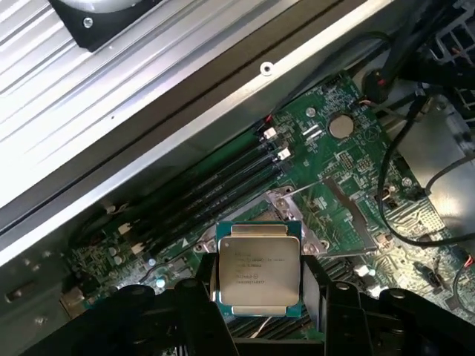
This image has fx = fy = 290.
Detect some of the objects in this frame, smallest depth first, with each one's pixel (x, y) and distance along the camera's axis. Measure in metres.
1. metal CPU socket: [259, 267], 0.136 m
2. black cable: [464, 268], 0.233 m
3. green computer motherboard: [326, 146], 0.253 m

